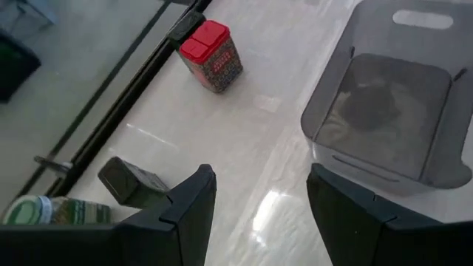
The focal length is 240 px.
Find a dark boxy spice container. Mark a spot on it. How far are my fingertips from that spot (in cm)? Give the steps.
Where the fingertips would meet: at (260, 177), depth ≈ 11.0 cm
Dark boxy spice container: at (209, 52), depth ≈ 31.1 cm
Ahead = object depth - fingertip depth = 31.1 - 11.0 = 20.1 cm
Right of the fingertips ≈ -4.8 cm
Down from the fingertips ≈ -12.8 cm
Distance = √(ahead² + right² + down²) = √(20.1² + (-4.8)² + (-12.8)²) = 24.3 cm
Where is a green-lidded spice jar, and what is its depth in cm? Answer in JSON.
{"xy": [35, 210], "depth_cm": 24.3}
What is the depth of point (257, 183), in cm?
30.4
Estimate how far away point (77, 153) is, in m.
0.38
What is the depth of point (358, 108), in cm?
30.7
